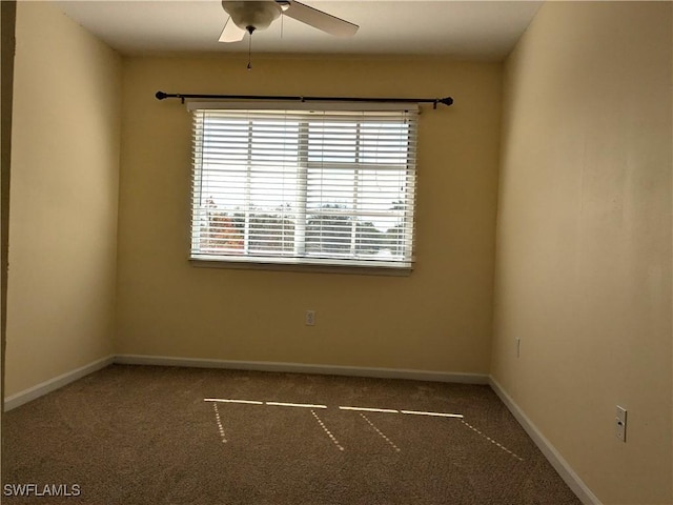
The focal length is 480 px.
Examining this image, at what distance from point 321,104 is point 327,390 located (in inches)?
85.2

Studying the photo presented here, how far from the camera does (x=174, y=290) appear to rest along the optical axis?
3.89 m

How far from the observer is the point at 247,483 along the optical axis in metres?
2.04

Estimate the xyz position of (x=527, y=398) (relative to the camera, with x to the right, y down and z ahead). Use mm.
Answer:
(1106, 844, 2771)

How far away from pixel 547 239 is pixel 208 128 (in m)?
2.68

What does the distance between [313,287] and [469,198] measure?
1401 millimetres

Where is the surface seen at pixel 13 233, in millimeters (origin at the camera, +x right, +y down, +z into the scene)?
(-1876, -113, 2775)

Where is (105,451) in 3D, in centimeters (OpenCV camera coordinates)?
(-110, 95, 228)

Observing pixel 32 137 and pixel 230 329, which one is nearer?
pixel 32 137

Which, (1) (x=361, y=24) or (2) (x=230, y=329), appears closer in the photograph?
(1) (x=361, y=24)

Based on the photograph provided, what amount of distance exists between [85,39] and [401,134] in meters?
2.39

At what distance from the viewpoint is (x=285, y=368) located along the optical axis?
3.82 meters

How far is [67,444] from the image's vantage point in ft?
7.70

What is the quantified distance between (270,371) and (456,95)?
8.59ft

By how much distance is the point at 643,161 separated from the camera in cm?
165

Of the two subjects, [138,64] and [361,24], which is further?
[138,64]

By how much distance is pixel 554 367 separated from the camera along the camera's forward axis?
94.0 inches

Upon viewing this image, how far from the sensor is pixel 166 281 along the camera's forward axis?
3.89 meters

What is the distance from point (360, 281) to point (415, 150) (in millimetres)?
1105

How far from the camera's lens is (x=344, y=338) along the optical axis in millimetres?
3797

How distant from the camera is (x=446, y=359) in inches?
147
